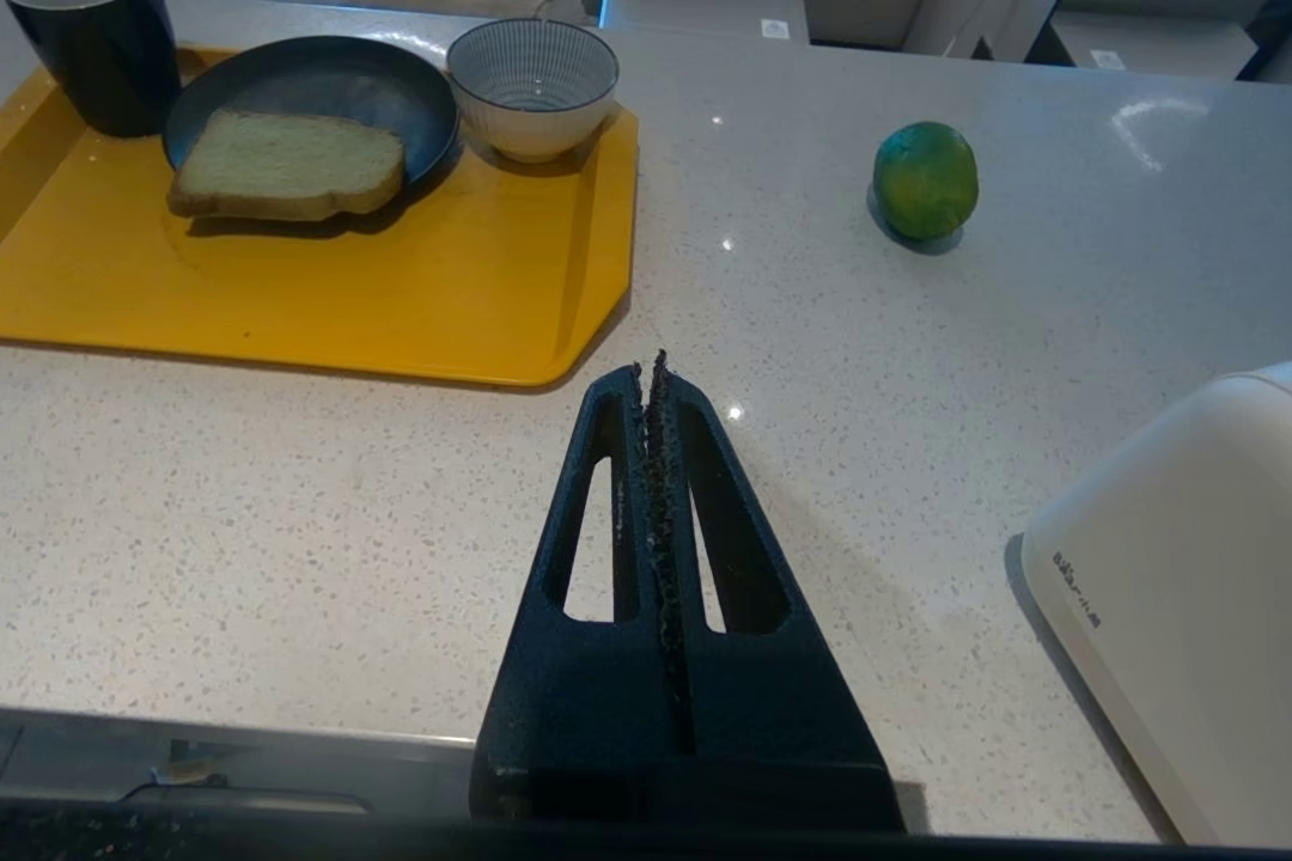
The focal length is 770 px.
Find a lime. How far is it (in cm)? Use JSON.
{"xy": [924, 181], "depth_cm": 48.1}
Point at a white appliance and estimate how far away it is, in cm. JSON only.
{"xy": [1210, 573], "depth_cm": 27.4}
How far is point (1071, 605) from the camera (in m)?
0.333
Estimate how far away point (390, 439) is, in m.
0.413
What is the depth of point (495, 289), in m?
0.477
